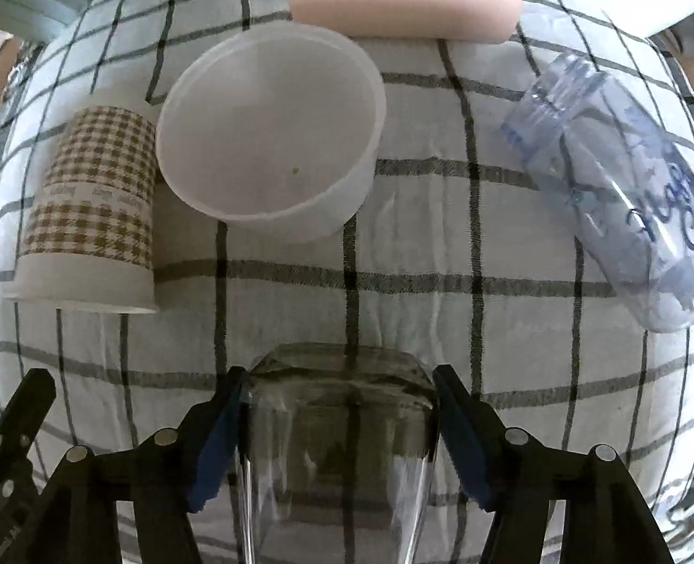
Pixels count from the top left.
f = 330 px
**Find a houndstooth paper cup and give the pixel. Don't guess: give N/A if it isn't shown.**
<89, 212>

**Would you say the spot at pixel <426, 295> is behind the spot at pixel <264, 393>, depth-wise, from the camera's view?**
yes

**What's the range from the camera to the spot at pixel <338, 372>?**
approximately 92 millimetres

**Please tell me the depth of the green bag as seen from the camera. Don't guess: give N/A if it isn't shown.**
N/A

